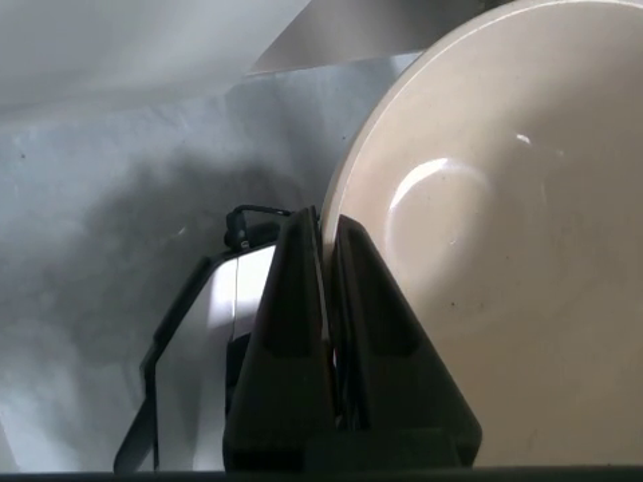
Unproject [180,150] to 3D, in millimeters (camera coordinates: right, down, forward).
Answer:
(-225, -144, 684)

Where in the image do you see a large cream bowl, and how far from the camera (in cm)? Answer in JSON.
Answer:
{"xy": [535, 241], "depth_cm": 19.4}

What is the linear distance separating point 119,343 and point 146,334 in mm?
43

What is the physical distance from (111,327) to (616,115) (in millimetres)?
696

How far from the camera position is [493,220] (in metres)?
0.19

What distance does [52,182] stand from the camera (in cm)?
60.7

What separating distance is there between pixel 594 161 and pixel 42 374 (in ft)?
2.44

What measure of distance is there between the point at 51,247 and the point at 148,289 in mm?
155

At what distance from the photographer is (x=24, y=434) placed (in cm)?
63.8

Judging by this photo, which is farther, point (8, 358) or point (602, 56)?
point (8, 358)

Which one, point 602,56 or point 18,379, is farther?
point 18,379

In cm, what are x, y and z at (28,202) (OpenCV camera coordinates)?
(-42.1, -5.5, 59.7)

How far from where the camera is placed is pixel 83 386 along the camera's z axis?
2.188 ft

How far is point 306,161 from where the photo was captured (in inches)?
31.13

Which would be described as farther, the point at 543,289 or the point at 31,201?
the point at 31,201

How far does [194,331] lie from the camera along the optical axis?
510 mm

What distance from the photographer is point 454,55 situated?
0.467ft

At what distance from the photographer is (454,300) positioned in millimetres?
190
